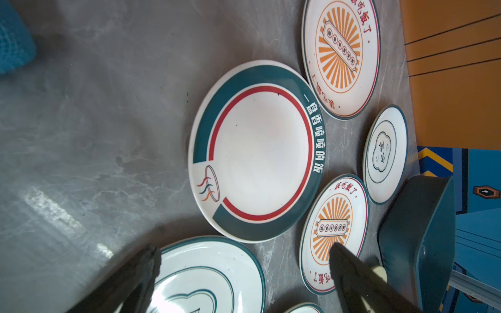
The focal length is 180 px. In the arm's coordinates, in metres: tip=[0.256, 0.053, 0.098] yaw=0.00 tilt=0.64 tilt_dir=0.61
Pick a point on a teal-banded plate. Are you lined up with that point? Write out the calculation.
Teal-banded plate: at (257, 151)
Going straight down, the gripper lands at: (200, 207)
Offset right in the picture ≈ 0.075 m
Offset up in the picture ≈ 0.040 m
Picture right, in the arm's axes = (cos(yaw), sin(yaw)) = (cos(0.00), sin(0.00)) = (1.000, 0.000)
Picture up, in the arm's axes = (-sin(yaw), cos(yaw)) = (0.000, 1.000)
Move = offset right × picture right + offset up × picture up = 0.075 × (1.000, 0.000) + 0.040 × (0.000, 1.000) = (0.075, 0.040) m
Target = tip + move = (0.256, 0.053) + (0.075, 0.040) = (0.331, 0.093) m
Distance to move = √(0.075² + 0.040²) = 0.085 m
Lined up (within 0.02 m)? 0.085 ≥ 0.02, so no
